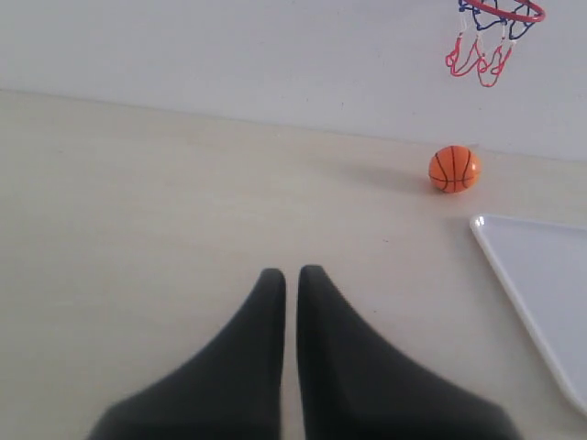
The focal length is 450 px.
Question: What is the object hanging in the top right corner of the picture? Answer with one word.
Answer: Hoop

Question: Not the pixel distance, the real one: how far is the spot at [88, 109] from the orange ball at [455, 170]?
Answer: I get 51.2 cm.

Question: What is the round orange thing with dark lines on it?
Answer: It is a small toy basketball.

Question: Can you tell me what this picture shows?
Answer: A dark two-fingered gripper reaches over a pale tabletop with a small orange basketball, a red hoop with a net, and part of a light grey tray-like object on the right.

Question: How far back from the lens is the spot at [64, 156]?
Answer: It's about 52.8 cm away.

